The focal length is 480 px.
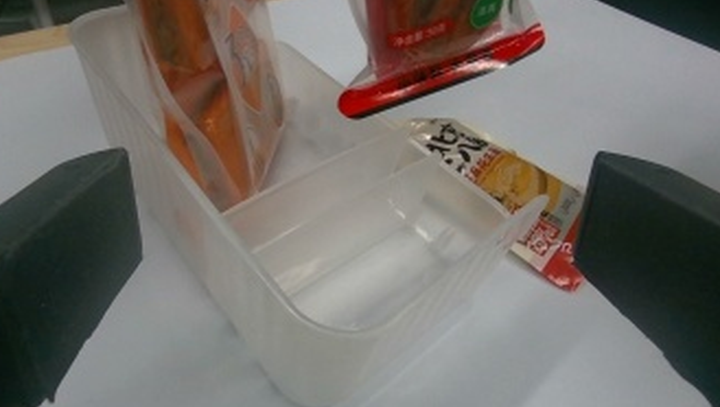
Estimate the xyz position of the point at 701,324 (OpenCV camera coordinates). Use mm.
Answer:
(46, 16, 68)

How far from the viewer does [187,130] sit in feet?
0.642

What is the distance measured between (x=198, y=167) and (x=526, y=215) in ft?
0.461

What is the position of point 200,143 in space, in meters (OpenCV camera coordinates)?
(-0.070, -0.026, 0.203)

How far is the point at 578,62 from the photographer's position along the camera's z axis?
0.498 metres

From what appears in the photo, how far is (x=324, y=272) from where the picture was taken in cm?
26.2

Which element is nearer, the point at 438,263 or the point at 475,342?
the point at 475,342

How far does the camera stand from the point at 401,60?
0.194m

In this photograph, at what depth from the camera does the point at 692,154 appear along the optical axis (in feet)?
1.354

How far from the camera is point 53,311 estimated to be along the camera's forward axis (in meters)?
0.066

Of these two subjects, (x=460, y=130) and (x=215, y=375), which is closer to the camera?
(x=215, y=375)

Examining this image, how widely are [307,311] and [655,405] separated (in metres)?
0.180

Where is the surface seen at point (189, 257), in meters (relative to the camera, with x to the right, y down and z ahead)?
(-0.088, 0.028, 0.240)

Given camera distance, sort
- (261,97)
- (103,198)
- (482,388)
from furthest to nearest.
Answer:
(261,97), (482,388), (103,198)

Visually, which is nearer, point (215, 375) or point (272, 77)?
point (215, 375)

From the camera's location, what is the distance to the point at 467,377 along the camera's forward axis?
242 millimetres

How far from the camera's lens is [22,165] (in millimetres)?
287

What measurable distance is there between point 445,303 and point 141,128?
0.153 metres

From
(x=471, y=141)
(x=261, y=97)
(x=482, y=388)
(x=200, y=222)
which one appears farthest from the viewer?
(x=471, y=141)

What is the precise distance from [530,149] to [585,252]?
31.4cm

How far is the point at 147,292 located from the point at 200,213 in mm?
94

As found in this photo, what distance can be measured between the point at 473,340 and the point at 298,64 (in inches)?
8.16

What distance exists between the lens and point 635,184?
74mm
